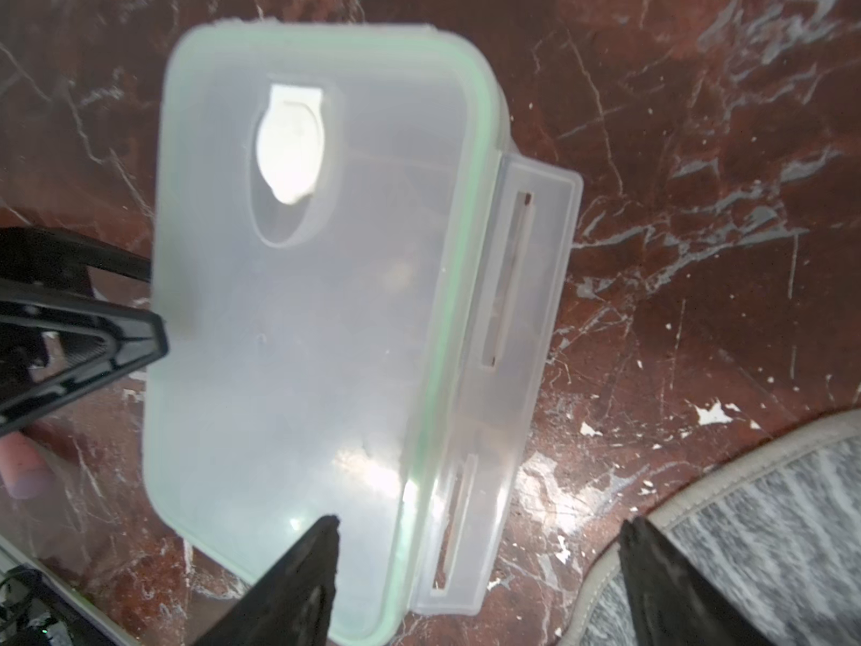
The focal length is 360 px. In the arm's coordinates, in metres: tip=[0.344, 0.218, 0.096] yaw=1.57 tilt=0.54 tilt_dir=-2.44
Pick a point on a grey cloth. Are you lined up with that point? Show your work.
Grey cloth: pixel (847, 534)
Where the gripper would land: (544, 429)
Error right in the picture ≈ 0.110 m
Error up in the picture ≈ -0.020 m
Picture right, in the arm's axes = (cos(yaw), sin(yaw)) = (cos(1.57), sin(1.57)) = (0.001, 1.000)
Picture up, in the arm's axes = (-sin(yaw), cos(yaw)) = (-1.000, 0.001)
Move = error right × picture right + error up × picture up = 0.110 × (0.001, 1.000) + (-0.020) × (-1.000, 0.001) = (0.020, 0.110) m
Target = tip + move = (0.344, 0.218) + (0.020, 0.110) = (0.364, 0.328) m
Distance to move = √(0.020² + 0.110²) = 0.112 m
Lined up (within 0.02 m)? 0.112 ≥ 0.02, so no
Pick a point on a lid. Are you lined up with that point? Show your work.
Lid: pixel (334, 133)
Where the gripper would land: (544, 429)
Error right in the picture ≈ -0.054 m
Error up in the picture ≈ 0.106 m
Picture right, in the arm's axes = (cos(yaw), sin(yaw)) = (cos(1.57), sin(1.57)) = (0.001, 1.000)
Picture up, in the arm's axes = (-sin(yaw), cos(yaw)) = (-1.000, 0.001)
Move = error right × picture right + error up × picture up = -0.054 × (0.001, 1.000) + 0.106 × (-1.000, 0.001) = (-0.106, -0.054) m
Target = tip + move = (0.344, 0.218) + (-0.106, -0.054) = (0.238, 0.164) m
Distance to move = √((-0.106)² + (-0.054)²) = 0.119 m
Lined up (within 0.02 m)? 0.119 ≥ 0.02, so no
